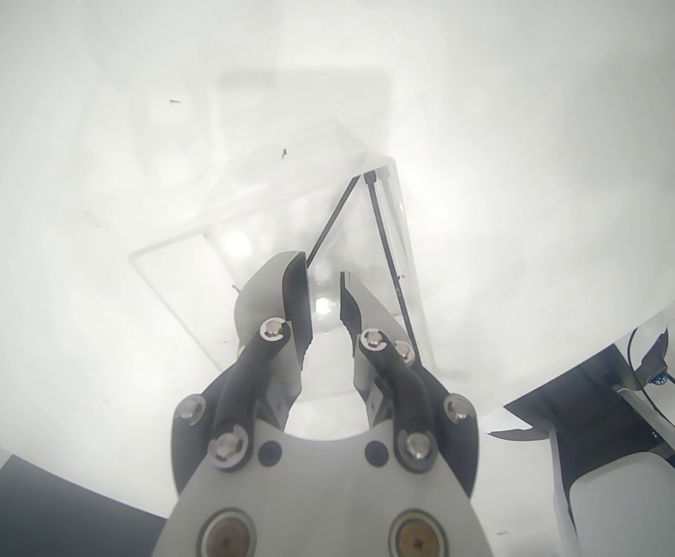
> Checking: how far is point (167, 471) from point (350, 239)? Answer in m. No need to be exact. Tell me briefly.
0.36m
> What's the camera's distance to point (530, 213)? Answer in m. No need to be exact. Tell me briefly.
0.12m.
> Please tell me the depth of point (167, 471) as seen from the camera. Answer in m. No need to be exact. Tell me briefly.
0.28m from the camera.
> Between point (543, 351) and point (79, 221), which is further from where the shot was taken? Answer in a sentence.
Point (543, 351) is the more distant one.
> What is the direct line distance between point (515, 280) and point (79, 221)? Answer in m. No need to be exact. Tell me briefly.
Roughly 0.24m in a straight line.
